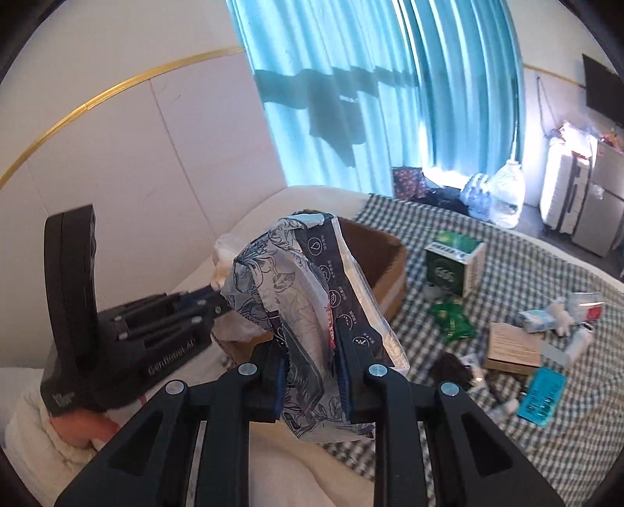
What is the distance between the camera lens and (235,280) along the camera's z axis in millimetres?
106

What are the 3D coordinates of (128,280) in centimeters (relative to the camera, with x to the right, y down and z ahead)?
(-51.6, 5.4, 53.4)

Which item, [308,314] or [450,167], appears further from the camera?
[450,167]

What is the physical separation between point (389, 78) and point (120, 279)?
1.792 meters

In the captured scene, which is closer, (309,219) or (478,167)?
(309,219)

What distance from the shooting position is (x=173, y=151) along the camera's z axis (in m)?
0.521

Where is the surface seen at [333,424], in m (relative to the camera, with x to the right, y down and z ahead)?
(0.012, 0.092, 0.113)

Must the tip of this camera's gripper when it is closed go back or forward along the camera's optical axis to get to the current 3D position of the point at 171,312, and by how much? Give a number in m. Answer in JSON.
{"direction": "forward", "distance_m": 0.028}

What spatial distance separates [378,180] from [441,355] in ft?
4.125

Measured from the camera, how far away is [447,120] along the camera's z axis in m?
1.516

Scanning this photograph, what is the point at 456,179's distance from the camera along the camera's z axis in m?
1.699

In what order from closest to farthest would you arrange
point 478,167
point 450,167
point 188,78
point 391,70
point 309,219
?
point 309,219 < point 188,78 < point 391,70 < point 478,167 < point 450,167

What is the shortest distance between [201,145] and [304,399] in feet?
2.245

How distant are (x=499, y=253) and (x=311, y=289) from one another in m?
0.498

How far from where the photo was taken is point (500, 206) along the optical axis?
1178 mm

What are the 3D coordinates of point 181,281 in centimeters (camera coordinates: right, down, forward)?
(-40.3, 6.4, 66.8)

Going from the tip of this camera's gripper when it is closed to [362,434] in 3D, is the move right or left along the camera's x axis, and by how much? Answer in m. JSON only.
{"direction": "right", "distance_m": 0.029}

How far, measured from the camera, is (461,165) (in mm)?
1707

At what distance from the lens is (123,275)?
520mm

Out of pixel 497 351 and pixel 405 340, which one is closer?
pixel 497 351

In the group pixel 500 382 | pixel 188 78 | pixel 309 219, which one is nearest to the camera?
pixel 309 219

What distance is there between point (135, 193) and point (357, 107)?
41.80 inches

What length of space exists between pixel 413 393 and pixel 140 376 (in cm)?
11.6

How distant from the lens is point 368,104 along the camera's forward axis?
1.087 m

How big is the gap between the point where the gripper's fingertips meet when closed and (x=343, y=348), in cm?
3.9

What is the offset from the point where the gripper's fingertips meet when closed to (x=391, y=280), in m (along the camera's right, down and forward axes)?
(0.104, -0.011, 0.175)

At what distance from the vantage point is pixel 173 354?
3.99 inches
